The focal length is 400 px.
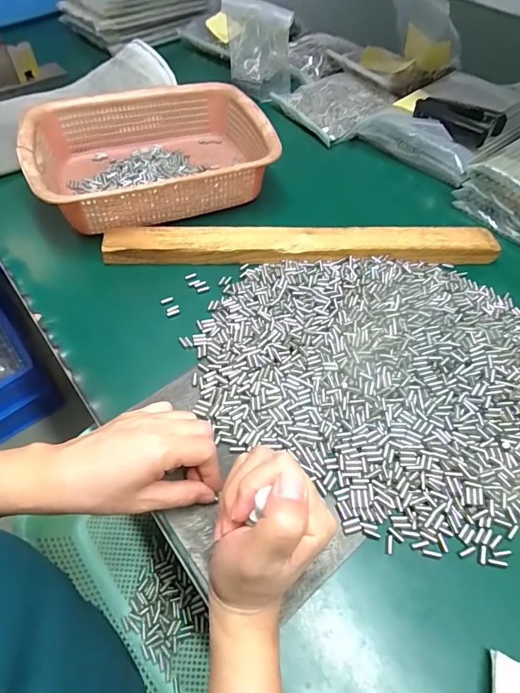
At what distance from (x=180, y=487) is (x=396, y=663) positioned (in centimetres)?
18.1

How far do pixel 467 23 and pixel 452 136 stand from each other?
566mm

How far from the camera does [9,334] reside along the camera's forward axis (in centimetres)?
106.3

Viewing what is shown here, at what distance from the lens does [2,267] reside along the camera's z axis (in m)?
0.457

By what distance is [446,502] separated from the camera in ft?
1.021

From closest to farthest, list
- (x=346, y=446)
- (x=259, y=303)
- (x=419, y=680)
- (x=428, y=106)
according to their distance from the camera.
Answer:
(x=419, y=680)
(x=346, y=446)
(x=259, y=303)
(x=428, y=106)

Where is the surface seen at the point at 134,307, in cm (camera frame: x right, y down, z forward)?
(-14.9, -4.6, 48.0)

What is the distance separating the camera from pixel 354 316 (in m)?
0.409

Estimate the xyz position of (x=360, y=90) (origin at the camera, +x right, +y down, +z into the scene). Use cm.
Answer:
(16.6, -42.0, 66.8)

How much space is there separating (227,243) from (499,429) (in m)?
0.328

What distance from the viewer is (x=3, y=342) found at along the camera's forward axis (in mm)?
1089

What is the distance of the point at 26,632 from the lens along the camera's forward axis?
186 mm

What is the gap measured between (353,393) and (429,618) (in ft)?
0.557

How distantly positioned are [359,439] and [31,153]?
0.469m

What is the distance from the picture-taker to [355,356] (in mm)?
382

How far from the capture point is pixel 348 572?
0.289m

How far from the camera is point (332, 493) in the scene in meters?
0.318

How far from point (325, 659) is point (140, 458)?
0.177 metres

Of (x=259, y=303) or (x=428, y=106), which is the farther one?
(x=428, y=106)

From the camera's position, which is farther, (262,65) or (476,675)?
(262,65)

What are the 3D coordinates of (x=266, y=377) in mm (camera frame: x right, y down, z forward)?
(6, 29, 376)

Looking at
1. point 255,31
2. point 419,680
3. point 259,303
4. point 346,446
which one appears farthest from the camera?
point 255,31

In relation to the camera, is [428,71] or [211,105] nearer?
[211,105]
